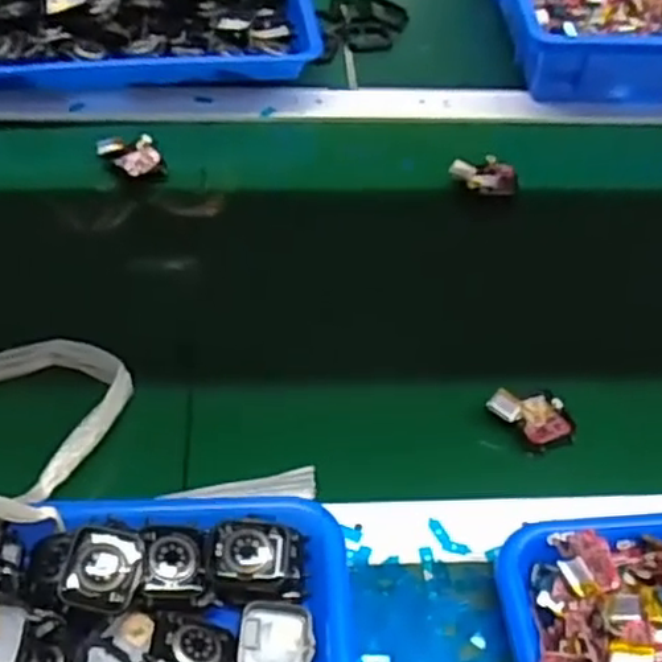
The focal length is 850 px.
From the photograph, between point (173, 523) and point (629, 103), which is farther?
point (629, 103)

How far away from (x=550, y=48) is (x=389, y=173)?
17.1cm

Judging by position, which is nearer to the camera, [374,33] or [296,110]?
[296,110]

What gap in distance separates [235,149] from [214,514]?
1.223 ft

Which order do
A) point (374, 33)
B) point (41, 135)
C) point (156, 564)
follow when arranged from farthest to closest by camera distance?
point (374, 33) → point (41, 135) → point (156, 564)

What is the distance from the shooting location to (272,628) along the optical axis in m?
0.421

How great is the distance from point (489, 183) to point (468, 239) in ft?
0.198

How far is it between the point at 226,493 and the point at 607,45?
518 millimetres

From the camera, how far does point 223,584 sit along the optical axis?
1.387ft

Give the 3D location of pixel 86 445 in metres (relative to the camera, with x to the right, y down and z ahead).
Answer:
(-0.141, 0.067, 0.490)

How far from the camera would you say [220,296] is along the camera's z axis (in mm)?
1208

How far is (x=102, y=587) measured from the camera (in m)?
0.400

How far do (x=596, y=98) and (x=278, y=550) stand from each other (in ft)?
1.747

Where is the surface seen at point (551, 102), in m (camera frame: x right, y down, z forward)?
(0.192, -0.193, 0.781)

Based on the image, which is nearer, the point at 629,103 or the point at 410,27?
the point at 629,103

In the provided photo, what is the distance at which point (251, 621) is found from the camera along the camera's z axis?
42.1 cm

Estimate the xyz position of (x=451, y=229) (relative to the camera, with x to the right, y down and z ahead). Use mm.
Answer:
(102, -82, 742)

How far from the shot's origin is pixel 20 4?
779 millimetres

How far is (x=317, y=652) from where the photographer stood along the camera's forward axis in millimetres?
411

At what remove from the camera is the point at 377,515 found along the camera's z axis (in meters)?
0.483

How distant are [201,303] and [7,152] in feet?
1.425

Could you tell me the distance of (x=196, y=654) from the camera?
1.310ft

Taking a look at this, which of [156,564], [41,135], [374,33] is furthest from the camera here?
[374,33]
